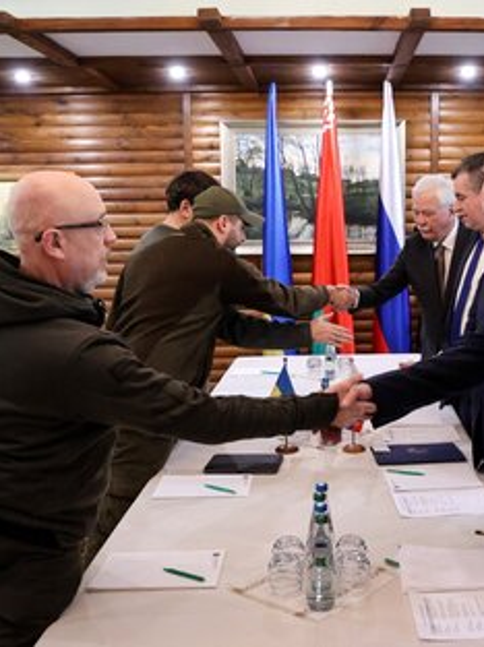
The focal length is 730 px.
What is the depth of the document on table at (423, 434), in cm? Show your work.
Edge pixels: (375, 433), (459, 433)
True size ~ 30.6 cm
Size in the image = 459 - 375 = 84 px
Depth = focal length * true size / size in the image = 730 * 30.6 / 84 = 265.9 cm
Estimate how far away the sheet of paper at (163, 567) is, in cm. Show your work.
Edge pixels: (89, 572), (221, 568)
True size ~ 29.3 cm
Size in the image = sqrt((221 - 89)**2 + (572 - 568)**2) = 132 px
Depth = focal length * true size / size in the image = 730 * 29.3 / 132 = 162.0 cm
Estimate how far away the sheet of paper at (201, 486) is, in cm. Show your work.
Edge pixels: (155, 486), (250, 486)
True size ~ 28.3 cm
Size in the image = 250 - 155 = 95 px
Depth = focal length * true size / size in the image = 730 * 28.3 / 95 = 217.5 cm
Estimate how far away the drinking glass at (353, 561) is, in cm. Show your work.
Edge pixels: (347, 533), (349, 592)
True size ~ 12.8 cm
Size in the image = sqrt((349 - 347)**2 + (592 - 533)**2) = 59 px
Depth = focal length * true size / size in the image = 730 * 12.8 / 59 = 158.4 cm
